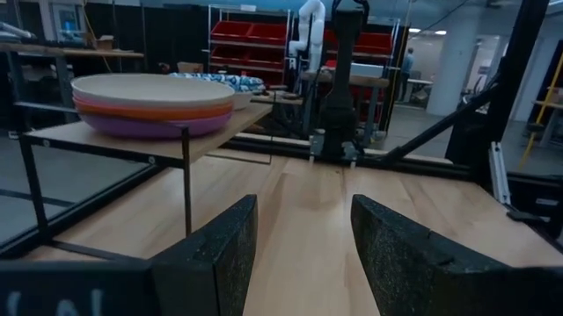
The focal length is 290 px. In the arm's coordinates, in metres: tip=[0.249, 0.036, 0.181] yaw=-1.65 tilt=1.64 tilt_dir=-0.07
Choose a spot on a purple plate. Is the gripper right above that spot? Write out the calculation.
Purple plate: at (116, 126)
Spot straight below the gripper: below the image
Offset right in the image ~ -0.188 m
Offset up in the image ~ 0.199 m
Image right, in the arm's axes = (cos(yaw), sin(yaw)) = (cos(-1.65), sin(-1.65)) = (-0.079, -0.997)
Image up, in the arm's axes = (-sin(yaw), cos(yaw)) = (0.997, -0.079)
Move = offset right * image right + offset up * image up = -0.188 * (-0.079, -0.997) + 0.199 * (0.997, -0.079) = (0.213, 0.172) m
New position = tip + move = (0.249, 0.036) + (0.213, 0.172) = (0.462, 0.208) m
Length of the move = sqrt(0.213**2 + 0.172**2) = 0.274 m
Lined up (within 0.02 m)? 0.274 >= 0.02, so no
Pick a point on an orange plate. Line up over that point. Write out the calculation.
Orange plate: at (151, 114)
Spot straight below the gripper: below the image
Offset right in the image ~ -0.150 m
Offset up in the image ~ 0.199 m
Image right, in the arm's axes = (cos(yaw), sin(yaw)) = (cos(-1.65), sin(-1.65)) = (-0.079, -0.997)
Image up, in the arm's axes = (-sin(yaw), cos(yaw)) = (0.997, -0.079)
Move = offset right * image right + offset up * image up = -0.150 * (-0.079, -0.997) + 0.199 * (0.997, -0.079) = (0.210, 0.134) m
New position = tip + move = (0.249, 0.036) + (0.210, 0.134) = (0.459, 0.170) m
Length of the move = sqrt(0.210**2 + 0.134**2) = 0.249 m
Lined up before moving (within 0.02 m)? 0.249 >= 0.02, so no
